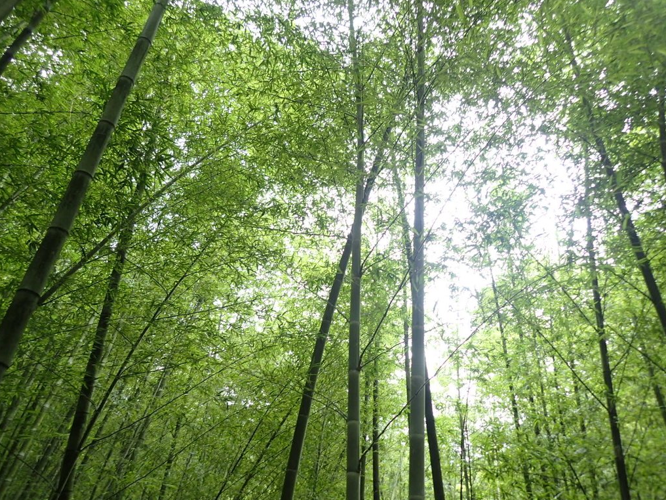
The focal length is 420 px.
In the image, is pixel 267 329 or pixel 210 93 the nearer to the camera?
pixel 210 93

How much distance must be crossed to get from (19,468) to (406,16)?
5991 millimetres

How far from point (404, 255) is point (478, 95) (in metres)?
1.55

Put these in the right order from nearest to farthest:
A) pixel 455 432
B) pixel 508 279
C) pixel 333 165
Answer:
pixel 333 165, pixel 508 279, pixel 455 432

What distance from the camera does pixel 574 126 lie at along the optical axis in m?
2.72

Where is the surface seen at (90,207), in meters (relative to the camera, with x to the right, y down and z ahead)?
(-1.60, -0.28, 2.74)

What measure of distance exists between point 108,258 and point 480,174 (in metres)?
2.74

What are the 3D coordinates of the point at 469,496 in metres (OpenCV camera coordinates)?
(1.83, 3.29, 5.56)

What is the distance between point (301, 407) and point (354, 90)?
250 cm

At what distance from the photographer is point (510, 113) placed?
2477mm

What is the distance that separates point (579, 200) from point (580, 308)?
115 cm

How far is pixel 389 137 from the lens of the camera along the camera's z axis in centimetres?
327

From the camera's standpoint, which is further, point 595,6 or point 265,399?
point 265,399

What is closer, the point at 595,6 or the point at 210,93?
the point at 595,6

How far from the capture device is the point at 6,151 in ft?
8.53

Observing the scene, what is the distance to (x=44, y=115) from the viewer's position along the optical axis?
115 inches

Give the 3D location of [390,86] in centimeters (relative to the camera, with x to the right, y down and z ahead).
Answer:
(41, -116, 298)

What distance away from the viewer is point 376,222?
3665 millimetres

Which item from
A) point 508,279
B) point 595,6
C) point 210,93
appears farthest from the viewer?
point 508,279

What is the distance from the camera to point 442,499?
12.2 feet

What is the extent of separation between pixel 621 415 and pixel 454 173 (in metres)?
2.68

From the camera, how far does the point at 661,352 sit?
10.9ft

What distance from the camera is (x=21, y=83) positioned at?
3068 mm
